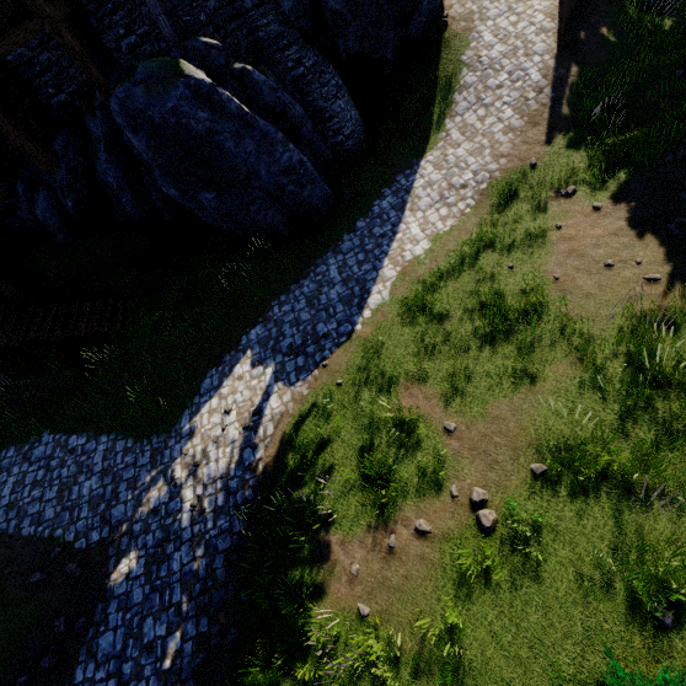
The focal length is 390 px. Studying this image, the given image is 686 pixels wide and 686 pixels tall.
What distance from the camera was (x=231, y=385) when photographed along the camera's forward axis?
11.2 meters

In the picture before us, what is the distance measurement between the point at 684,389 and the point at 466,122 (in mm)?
10227

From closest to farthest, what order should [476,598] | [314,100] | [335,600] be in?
[476,598]
[335,600]
[314,100]

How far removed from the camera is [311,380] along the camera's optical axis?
10229 millimetres

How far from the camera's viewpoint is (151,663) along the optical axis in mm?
7714

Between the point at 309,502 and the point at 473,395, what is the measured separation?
4.18 meters

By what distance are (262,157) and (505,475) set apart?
10657mm

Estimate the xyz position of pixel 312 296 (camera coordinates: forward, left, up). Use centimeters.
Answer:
(1202, 95, 142)

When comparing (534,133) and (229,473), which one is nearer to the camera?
(229,473)

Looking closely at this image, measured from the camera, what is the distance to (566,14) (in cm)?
1217

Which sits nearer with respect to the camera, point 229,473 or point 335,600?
point 335,600

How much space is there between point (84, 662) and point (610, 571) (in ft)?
33.7

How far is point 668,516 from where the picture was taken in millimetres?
6296

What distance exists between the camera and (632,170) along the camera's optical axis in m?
10.3

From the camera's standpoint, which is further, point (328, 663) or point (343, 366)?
point (343, 366)

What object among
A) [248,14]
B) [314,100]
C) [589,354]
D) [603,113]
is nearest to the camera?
[589,354]

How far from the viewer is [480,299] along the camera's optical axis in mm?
9770

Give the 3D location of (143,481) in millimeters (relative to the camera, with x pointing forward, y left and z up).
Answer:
(10331, 5349, -3686)

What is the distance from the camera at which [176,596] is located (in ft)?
27.2

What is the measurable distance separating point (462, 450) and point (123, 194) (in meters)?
14.7

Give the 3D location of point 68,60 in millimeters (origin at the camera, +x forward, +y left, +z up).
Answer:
(12465, 9068, 9300)

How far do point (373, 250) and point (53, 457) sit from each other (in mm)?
11479

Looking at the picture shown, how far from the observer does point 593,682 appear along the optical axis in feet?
17.6
